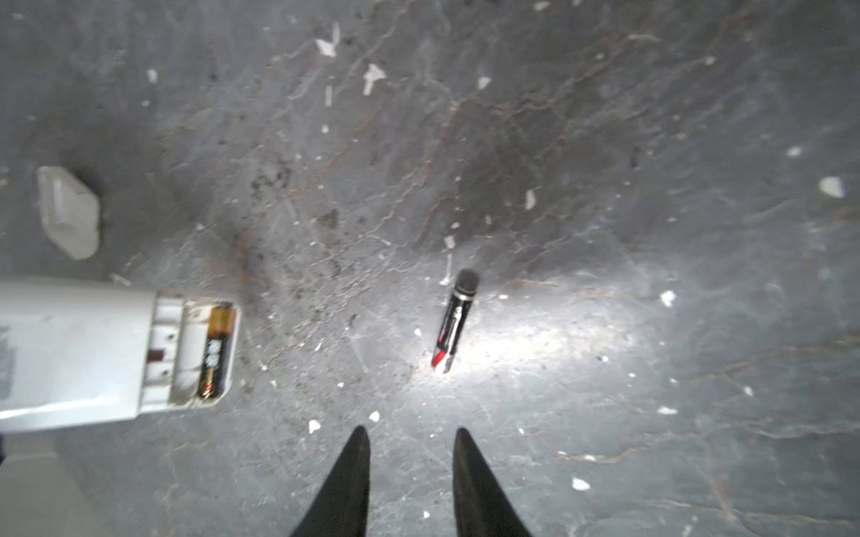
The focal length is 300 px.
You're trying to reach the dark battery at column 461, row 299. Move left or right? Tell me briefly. Looks like right.
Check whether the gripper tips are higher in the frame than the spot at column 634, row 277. No.
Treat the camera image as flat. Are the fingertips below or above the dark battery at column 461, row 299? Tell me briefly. The fingertips appear below the dark battery at column 461, row 299 in the camera image.
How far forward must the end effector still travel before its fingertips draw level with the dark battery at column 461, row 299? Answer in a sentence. The dark battery at column 461, row 299 is 5.9 centimeters ahead.
